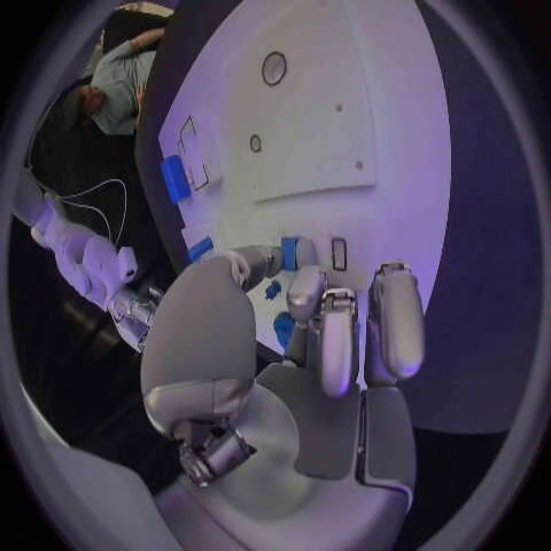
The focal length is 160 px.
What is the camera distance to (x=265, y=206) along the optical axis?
0.473ft

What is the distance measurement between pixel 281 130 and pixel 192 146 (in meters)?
0.115

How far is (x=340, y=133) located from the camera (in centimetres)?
7.9

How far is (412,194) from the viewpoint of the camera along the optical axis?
0.240 feet

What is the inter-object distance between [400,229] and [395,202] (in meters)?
0.015

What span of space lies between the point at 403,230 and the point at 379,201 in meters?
0.024

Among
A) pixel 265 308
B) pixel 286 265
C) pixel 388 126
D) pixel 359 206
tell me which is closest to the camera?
pixel 388 126

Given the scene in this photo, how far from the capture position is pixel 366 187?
9.0 cm

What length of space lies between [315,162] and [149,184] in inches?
17.70

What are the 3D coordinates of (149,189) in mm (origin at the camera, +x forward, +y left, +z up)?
(324, 357, 192)

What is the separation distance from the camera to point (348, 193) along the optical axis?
0.099 metres

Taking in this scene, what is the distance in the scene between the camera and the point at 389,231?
0.093 meters

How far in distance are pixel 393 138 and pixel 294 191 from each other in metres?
0.077

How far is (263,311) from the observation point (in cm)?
24.0

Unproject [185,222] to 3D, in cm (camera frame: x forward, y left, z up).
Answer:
(25.6, 17.2, 8.0)

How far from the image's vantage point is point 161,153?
223 millimetres

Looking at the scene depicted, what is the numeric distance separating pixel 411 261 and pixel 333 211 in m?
0.067

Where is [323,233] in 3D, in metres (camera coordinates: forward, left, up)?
(0.121, -0.036, 0.027)

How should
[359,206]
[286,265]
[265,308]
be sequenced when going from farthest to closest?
[265,308]
[286,265]
[359,206]

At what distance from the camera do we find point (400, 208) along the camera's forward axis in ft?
0.269

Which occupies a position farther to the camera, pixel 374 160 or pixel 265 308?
pixel 265 308

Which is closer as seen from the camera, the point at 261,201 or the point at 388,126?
the point at 388,126

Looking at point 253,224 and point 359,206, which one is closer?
point 359,206
